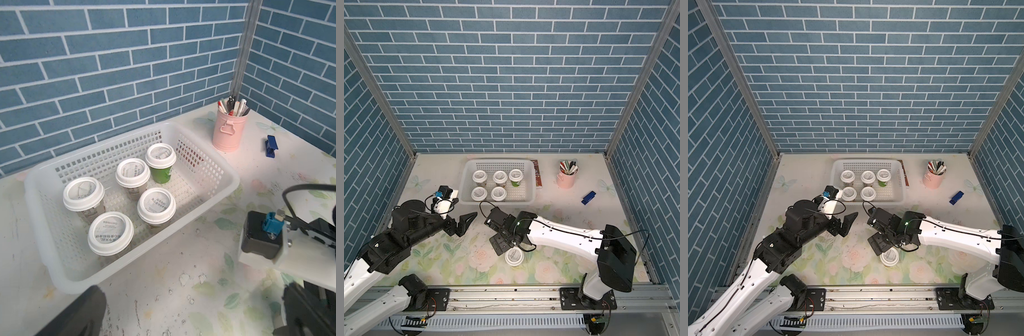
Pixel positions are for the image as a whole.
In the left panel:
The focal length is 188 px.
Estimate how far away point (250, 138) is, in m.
0.662
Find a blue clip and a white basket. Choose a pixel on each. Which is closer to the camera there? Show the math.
Blue clip: at (270, 146), depth ≈ 60.6 cm
White basket: at (192, 212), depth ≈ 33.0 cm
Comparison: 33.0 < 60.6
Closer: white basket
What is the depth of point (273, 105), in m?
0.803
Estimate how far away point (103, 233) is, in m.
0.320
